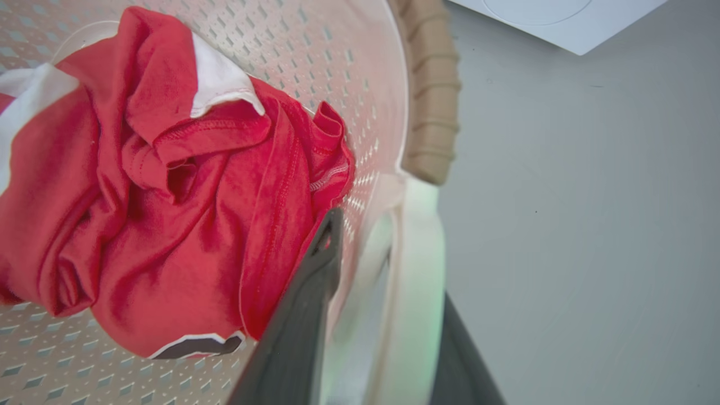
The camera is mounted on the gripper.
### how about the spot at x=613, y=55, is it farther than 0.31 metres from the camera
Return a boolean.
True

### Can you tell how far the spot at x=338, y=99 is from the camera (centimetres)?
Looks like 17.2 centimetres.

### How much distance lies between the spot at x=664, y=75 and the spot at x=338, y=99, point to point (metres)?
That's roughly 0.634 metres.

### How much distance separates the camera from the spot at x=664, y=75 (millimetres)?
Maybe 451 millimetres.

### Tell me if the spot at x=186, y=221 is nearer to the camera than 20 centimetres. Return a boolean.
True

